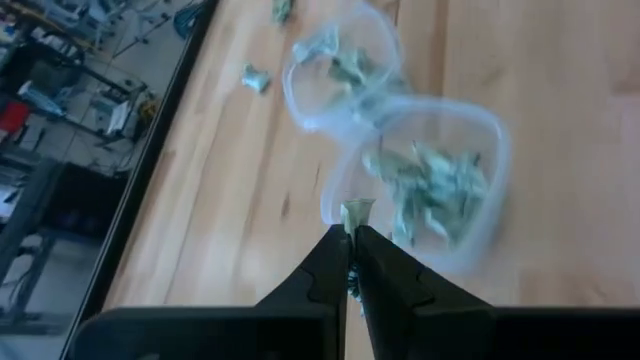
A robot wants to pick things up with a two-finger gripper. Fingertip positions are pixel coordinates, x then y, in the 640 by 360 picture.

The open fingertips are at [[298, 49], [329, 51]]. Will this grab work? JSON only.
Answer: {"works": false, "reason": "slips"}

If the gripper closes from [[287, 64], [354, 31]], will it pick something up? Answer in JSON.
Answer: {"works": true}

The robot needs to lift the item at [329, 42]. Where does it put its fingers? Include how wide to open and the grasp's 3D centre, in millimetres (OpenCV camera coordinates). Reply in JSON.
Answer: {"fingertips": [[287, 64], [354, 26]], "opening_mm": 84, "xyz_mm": [-4, -139, 331]}

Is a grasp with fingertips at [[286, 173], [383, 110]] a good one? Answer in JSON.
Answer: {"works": false, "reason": "finger_hits_object"}

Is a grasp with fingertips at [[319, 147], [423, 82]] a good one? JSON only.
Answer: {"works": true}

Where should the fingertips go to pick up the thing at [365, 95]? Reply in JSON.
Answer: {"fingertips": [[320, 152], [423, 79]]}

